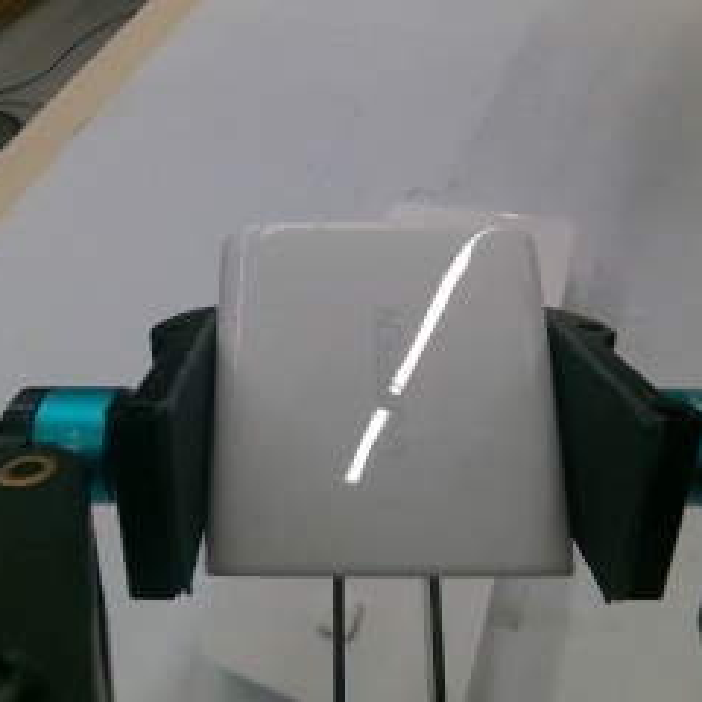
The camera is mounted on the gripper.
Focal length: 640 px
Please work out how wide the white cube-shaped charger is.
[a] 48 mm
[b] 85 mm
[a] 48 mm
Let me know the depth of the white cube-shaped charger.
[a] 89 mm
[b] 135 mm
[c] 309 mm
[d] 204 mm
[a] 89 mm
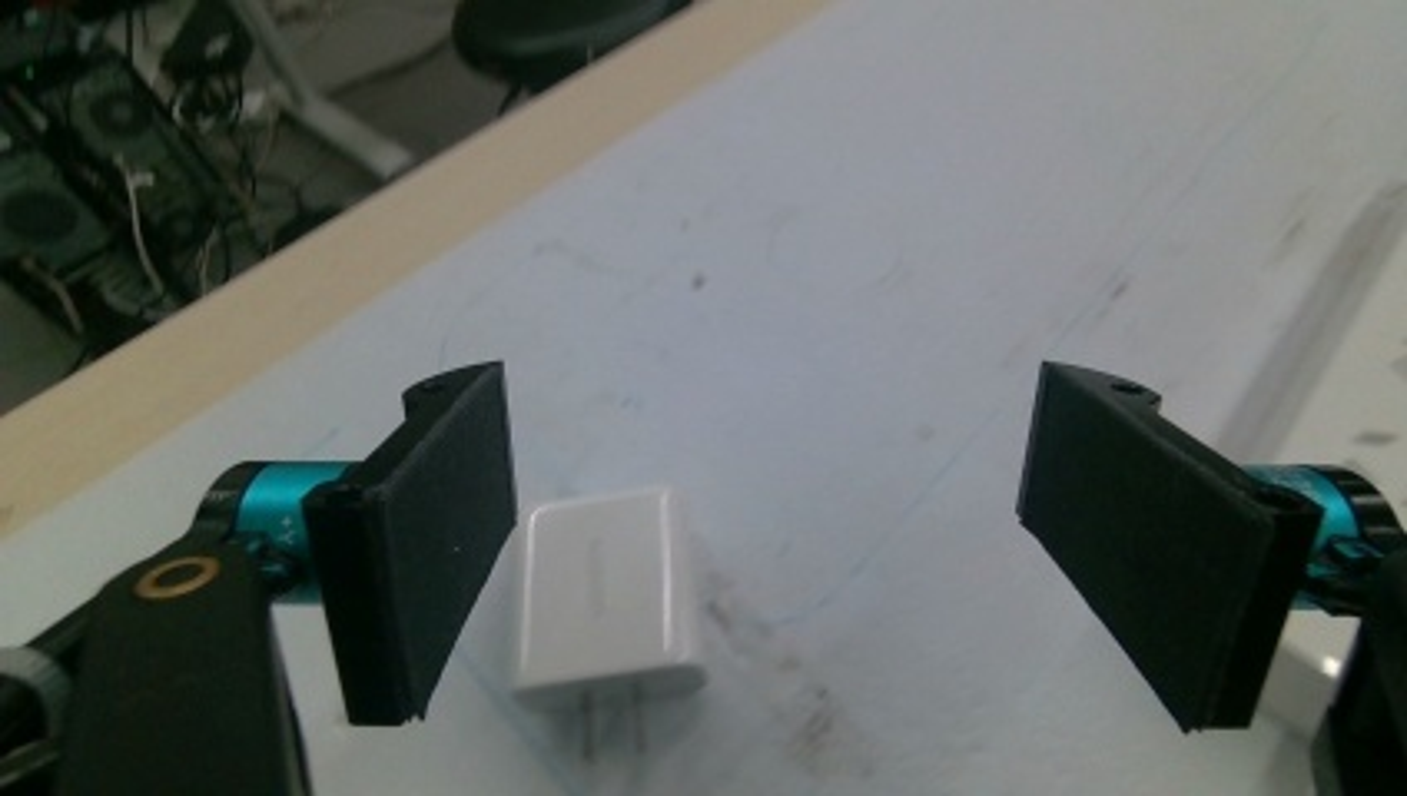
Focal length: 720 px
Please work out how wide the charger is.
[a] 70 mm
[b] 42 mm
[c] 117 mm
[b] 42 mm
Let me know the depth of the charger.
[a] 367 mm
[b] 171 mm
[b] 171 mm
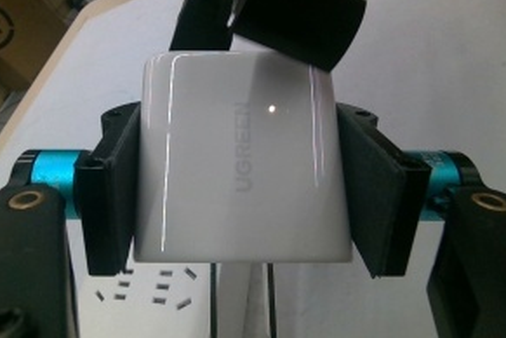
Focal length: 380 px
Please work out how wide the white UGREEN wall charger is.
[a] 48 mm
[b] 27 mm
[a] 48 mm
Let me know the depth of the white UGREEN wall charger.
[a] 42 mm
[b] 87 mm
[b] 87 mm
